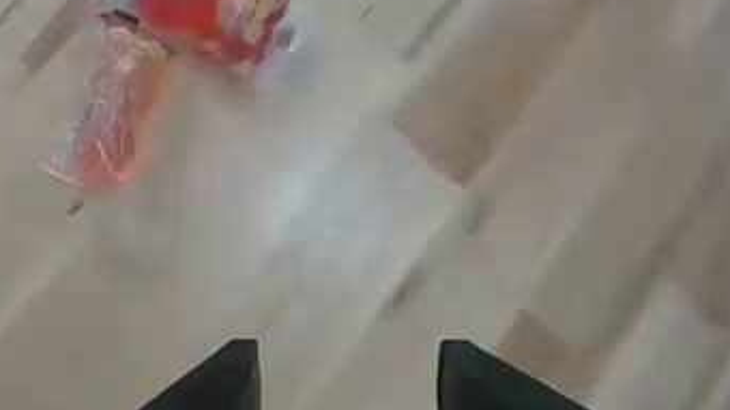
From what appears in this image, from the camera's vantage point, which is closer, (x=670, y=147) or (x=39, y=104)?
(x=39, y=104)

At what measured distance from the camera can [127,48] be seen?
223 millimetres

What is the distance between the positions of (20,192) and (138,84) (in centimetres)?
5.1

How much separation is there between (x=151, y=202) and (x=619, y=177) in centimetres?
18.4

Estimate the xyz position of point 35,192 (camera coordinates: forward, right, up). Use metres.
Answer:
(0.204, -0.101, 0.004)

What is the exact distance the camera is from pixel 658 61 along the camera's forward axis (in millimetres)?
307

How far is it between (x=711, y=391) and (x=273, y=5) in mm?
228

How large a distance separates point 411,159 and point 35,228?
0.130m

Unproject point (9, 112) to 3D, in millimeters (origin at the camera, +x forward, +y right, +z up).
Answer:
(205, -109, 29)

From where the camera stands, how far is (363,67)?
25.4cm

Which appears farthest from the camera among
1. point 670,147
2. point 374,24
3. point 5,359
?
point 670,147

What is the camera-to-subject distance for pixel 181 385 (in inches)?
3.27

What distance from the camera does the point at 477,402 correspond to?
0.087m

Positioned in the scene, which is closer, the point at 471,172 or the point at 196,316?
the point at 196,316

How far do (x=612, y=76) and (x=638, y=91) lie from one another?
0.044 feet

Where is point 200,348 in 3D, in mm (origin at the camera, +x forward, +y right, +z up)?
(215, -53, -46)

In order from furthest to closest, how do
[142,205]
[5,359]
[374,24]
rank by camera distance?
[374,24] > [142,205] > [5,359]

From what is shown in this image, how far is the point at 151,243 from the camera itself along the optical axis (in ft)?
0.705

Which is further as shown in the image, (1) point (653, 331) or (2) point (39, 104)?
(1) point (653, 331)

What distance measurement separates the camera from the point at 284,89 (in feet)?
0.791

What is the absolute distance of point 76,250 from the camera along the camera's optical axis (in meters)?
0.206

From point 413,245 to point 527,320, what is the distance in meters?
0.053

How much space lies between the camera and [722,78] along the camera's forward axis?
1.045ft
